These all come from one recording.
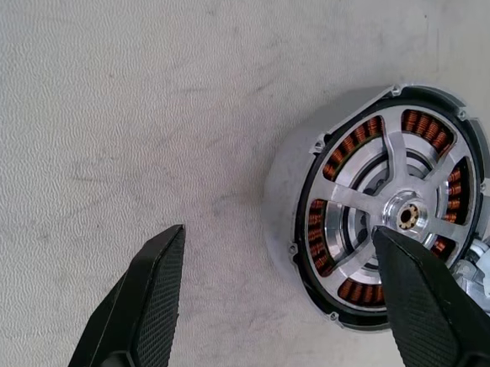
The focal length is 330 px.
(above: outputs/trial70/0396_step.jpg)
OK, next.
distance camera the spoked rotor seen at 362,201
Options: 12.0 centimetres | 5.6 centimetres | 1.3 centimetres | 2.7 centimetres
12.0 centimetres
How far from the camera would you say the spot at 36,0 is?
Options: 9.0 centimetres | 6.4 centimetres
9.0 centimetres
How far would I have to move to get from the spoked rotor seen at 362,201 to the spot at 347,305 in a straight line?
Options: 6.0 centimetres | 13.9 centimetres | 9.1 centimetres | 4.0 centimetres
4.0 centimetres
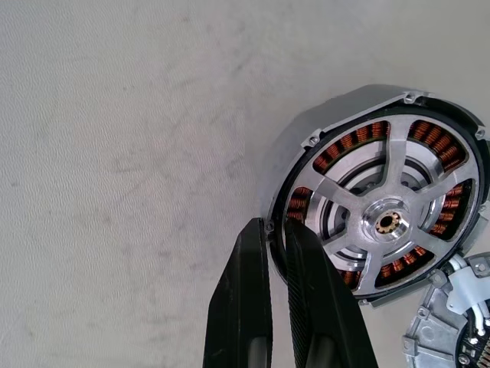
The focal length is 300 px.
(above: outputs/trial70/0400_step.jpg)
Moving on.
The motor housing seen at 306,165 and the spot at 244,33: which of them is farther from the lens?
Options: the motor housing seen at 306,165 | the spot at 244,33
the spot at 244,33
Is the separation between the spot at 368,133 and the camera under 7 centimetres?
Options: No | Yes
No
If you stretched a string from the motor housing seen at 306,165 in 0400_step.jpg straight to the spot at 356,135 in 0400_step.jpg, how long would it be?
1.9 centimetres
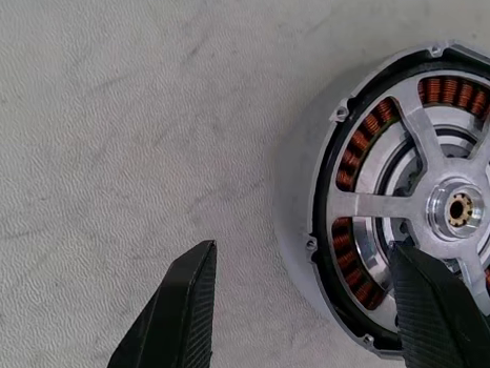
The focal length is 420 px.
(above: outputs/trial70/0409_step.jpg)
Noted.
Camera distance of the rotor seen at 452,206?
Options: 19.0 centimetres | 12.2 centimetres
12.2 centimetres
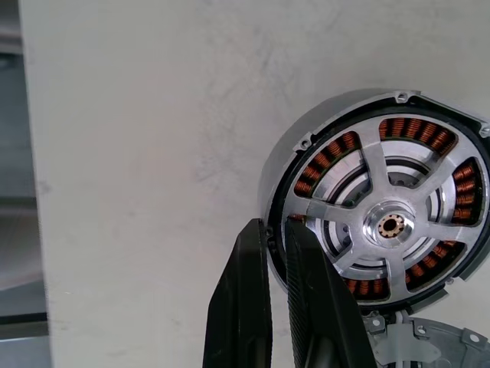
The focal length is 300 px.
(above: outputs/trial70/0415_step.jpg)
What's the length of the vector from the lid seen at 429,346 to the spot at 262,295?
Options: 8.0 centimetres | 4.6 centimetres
8.0 centimetres
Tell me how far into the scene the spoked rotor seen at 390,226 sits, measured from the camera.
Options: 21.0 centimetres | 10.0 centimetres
10.0 centimetres
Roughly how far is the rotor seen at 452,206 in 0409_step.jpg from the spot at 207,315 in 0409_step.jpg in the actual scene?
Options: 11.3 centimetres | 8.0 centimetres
8.0 centimetres
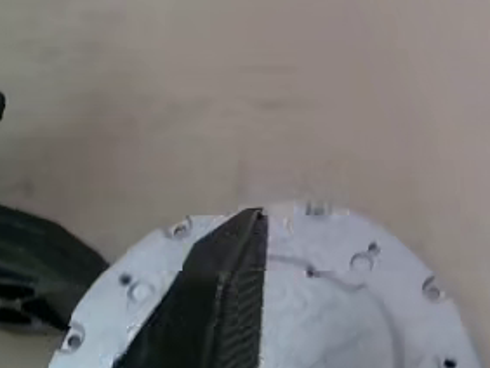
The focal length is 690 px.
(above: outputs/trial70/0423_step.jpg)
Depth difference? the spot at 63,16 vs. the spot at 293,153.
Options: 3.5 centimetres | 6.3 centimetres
6.3 centimetres
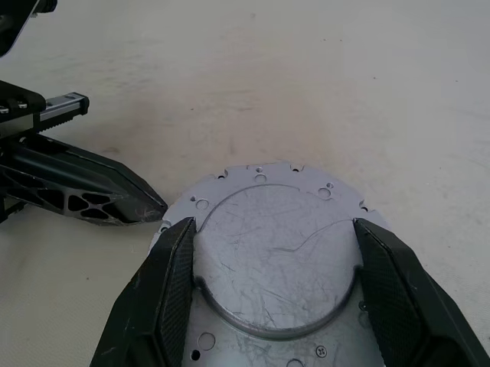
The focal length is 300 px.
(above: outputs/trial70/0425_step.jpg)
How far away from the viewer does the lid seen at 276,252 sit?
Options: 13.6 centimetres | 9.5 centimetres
9.5 centimetres
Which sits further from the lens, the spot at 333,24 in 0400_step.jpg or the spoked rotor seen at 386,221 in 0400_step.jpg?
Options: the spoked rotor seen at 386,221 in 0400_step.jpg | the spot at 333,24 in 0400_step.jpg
the spot at 333,24 in 0400_step.jpg
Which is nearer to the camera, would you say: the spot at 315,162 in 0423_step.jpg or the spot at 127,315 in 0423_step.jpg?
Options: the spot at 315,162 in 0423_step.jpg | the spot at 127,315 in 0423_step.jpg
the spot at 127,315 in 0423_step.jpg
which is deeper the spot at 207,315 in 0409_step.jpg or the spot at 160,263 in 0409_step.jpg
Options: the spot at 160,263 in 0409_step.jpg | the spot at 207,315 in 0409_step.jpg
the spot at 160,263 in 0409_step.jpg
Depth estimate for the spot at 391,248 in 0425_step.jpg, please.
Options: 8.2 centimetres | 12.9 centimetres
8.2 centimetres
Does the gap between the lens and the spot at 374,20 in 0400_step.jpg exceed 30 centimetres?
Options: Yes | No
No
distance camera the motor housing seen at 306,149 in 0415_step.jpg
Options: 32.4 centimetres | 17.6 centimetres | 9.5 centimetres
9.5 centimetres
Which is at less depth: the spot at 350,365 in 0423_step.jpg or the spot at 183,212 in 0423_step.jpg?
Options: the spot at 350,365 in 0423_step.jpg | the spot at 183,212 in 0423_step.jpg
the spot at 350,365 in 0423_step.jpg
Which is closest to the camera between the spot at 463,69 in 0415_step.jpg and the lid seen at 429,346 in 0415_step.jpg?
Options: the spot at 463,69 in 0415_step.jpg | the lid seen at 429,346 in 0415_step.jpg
the lid seen at 429,346 in 0415_step.jpg
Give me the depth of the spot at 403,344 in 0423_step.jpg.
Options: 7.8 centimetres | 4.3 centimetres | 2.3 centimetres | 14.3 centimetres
14.3 centimetres
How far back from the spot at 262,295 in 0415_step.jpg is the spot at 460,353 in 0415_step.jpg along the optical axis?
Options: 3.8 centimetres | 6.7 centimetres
3.8 centimetres
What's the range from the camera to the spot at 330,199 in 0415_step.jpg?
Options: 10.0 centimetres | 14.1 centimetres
10.0 centimetres
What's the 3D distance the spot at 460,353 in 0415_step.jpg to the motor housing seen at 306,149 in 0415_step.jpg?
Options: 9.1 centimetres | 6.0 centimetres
9.1 centimetres
